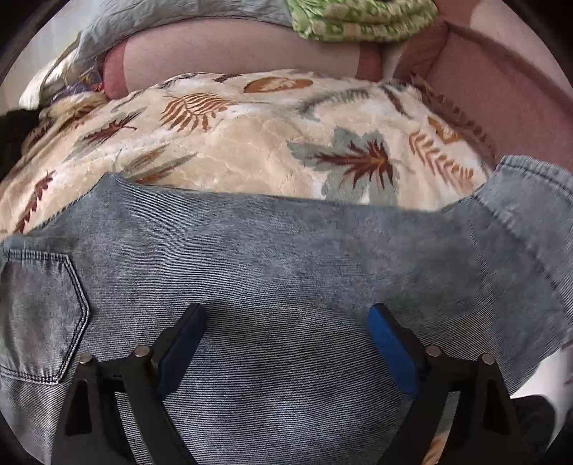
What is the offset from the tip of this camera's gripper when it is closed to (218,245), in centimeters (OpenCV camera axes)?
(-4.2, -3.5, 0.6)

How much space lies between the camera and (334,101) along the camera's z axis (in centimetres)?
29.8

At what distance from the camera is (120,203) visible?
0.446ft

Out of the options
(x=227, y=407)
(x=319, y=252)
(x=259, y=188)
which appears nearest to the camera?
(x=227, y=407)

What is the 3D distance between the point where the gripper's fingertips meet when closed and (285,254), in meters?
0.03

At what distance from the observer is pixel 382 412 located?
8.2 cm

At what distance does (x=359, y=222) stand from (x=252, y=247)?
0.268ft

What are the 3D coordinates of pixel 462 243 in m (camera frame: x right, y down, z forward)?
(0.162, -0.002, 0.154)

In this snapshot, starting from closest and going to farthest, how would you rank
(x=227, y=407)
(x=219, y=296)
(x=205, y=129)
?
(x=227, y=407) → (x=219, y=296) → (x=205, y=129)

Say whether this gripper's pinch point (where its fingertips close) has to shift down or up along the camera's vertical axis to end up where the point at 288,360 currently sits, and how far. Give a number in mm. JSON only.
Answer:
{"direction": "down", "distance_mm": 24}

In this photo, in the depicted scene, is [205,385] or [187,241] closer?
[205,385]

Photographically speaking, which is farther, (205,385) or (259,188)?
(259,188)

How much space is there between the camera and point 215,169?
18.9 centimetres

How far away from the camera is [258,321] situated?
0.371 ft

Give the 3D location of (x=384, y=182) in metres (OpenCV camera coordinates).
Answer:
(0.100, -0.065, 0.201)

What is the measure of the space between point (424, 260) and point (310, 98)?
11.82 inches

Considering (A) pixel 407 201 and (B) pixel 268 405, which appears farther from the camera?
(A) pixel 407 201

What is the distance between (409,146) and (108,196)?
362 millimetres

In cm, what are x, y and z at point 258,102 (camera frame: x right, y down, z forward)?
(-3.7, -20.0, 25.7)

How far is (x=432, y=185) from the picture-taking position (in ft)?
0.70

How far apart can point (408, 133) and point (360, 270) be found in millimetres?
287

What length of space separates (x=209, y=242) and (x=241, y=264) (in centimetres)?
2.7

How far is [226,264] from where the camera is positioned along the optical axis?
0.429 ft

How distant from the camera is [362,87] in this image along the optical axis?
0.38 meters

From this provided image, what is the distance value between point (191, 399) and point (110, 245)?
0.387ft

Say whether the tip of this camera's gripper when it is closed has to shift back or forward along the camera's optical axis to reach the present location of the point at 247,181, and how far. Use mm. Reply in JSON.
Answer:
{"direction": "forward", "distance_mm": 52}

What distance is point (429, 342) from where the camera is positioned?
0.339ft
